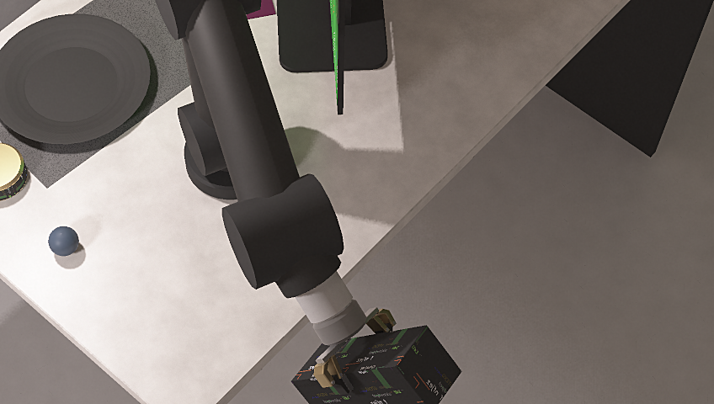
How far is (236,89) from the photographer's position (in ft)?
5.305

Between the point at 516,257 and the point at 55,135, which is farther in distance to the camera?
the point at 516,257

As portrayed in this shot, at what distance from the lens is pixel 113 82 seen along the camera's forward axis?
2065 mm

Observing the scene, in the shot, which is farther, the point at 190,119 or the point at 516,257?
the point at 516,257

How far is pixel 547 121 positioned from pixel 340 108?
1.328 metres

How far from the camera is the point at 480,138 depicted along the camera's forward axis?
2.030 meters

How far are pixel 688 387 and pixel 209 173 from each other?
4.454 ft

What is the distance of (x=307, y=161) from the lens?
2.003m

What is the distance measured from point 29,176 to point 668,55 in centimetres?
144.4

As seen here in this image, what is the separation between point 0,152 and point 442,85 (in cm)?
67.2

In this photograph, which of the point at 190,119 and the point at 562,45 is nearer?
the point at 190,119

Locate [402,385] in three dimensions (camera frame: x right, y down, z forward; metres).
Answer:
(0.053, 0.213, 1.556)

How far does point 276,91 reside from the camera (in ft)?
6.783

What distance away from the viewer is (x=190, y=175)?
1963mm

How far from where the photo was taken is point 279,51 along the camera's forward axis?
82.52 inches

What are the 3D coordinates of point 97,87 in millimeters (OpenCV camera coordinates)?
(-398, -175, 2059)

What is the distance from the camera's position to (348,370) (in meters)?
1.612
